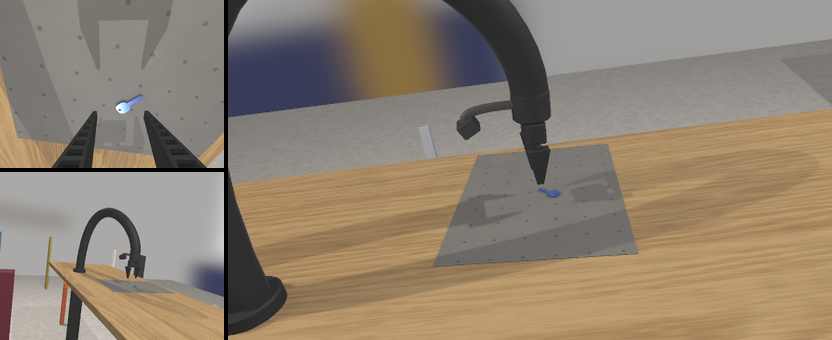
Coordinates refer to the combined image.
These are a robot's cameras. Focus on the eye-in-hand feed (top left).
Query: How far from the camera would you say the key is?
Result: About 0.176 m from the camera.
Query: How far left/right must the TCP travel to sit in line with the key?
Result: Looks like 0.014 m right.
